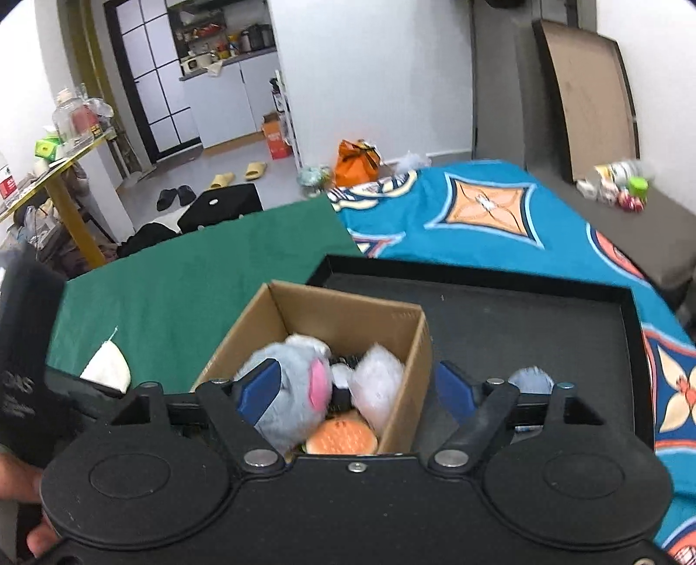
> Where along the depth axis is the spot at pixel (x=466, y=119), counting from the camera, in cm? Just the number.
147
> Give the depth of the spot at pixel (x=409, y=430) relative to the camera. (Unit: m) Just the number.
0.23
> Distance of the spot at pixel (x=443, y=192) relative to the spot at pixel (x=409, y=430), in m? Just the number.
0.45
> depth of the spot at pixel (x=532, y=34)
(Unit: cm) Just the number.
49
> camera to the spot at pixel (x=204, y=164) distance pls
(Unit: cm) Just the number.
227
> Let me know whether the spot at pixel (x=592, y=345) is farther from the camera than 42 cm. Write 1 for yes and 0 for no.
0
